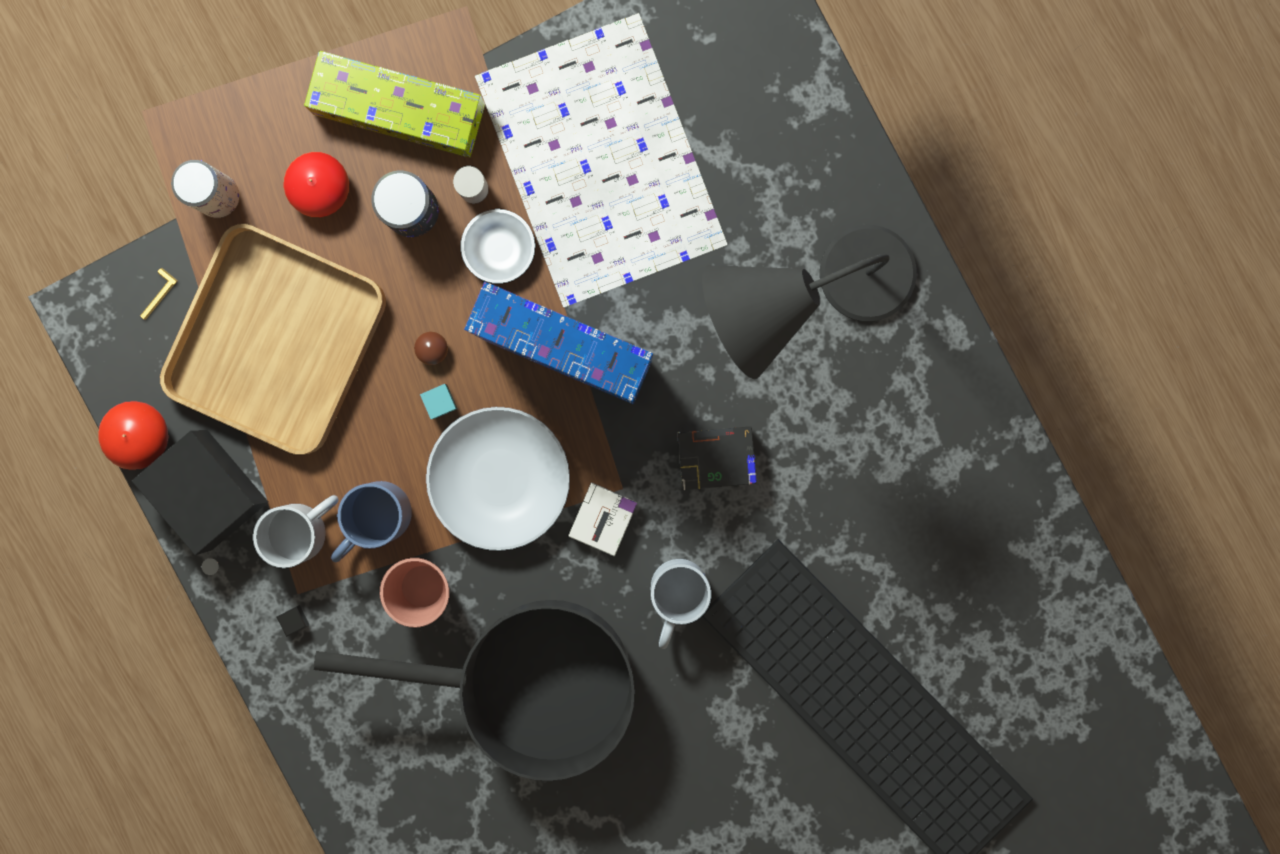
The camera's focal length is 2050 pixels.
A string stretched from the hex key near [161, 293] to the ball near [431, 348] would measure 0.33 m.
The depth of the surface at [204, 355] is 2.46 m.
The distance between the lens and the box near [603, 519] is 2.43 m.
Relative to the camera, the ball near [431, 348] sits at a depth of 2.42 m.
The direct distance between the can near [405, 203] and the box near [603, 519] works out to 0.44 m.
